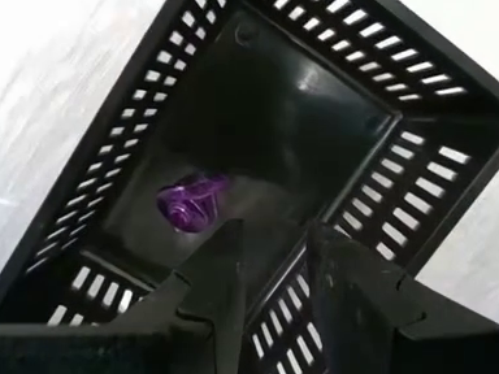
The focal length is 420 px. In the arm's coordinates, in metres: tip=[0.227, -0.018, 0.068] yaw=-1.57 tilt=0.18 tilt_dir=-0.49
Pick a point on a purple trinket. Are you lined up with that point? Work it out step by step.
Purple trinket: at (192, 203)
Spot straight below the gripper: (248, 178)
Gap right in the picture ≈ -0.024 m
Gap up in the picture ≈ -0.010 m
Picture right, in the arm's axes = (cos(yaw), sin(yaw)) = (cos(-1.57), sin(-1.57)) = (0.001, -1.000)
Picture up, in the arm's axes = (-sin(yaw), cos(yaw)) = (1.000, 0.001)
Move = gap right * picture right + gap up * picture up = -0.024 * (0.001, -1.000) + (-0.010) * (1.000, 0.001) = (-0.010, 0.024) m
New position = tip + move = (0.227, -0.018) + (-0.010, 0.024) = (0.217, 0.006) m
Length of the move = sqrt((-0.010)^2 + 0.024^2) = 0.026 m
Lined up (within 0.02 m)? 0.026 >= 0.02, so no
